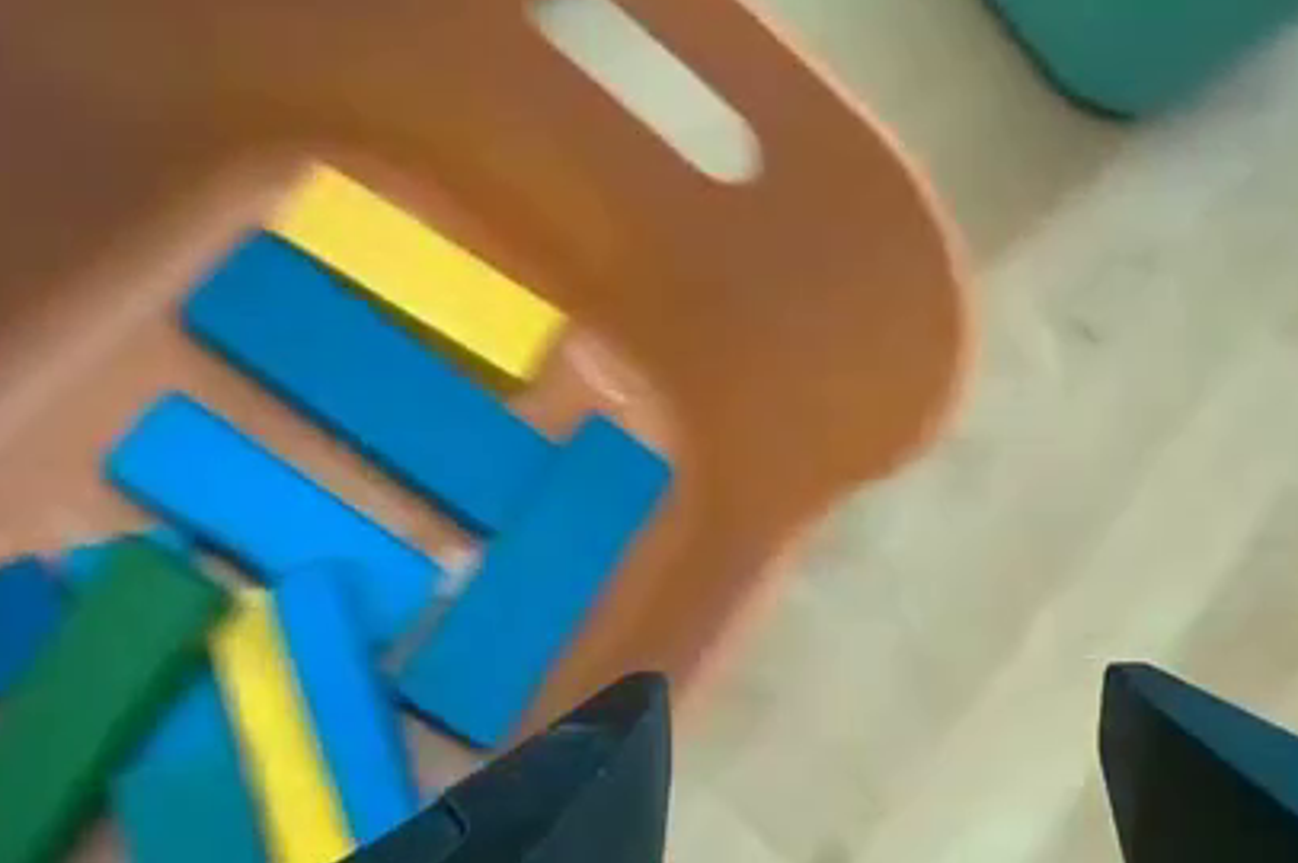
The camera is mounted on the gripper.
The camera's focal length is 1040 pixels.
Is the blue bar @ 276,314 farther from the right or left edge of the photo?
right
If this image had been mistakenly mirrored left-to-right, on which side of the green bar @ 14,810 would the small yellow block @ 388,254 appear, right or left?
left
In a mirror-image copy of this picture, where would the green bar @ 14,810 be relative to the small yellow block @ 388,254: right or left?
right
Going from the bottom of the image toward the top, which do you get to later: the small yellow block @ 388,254 or the green bar @ 14,810?
the small yellow block
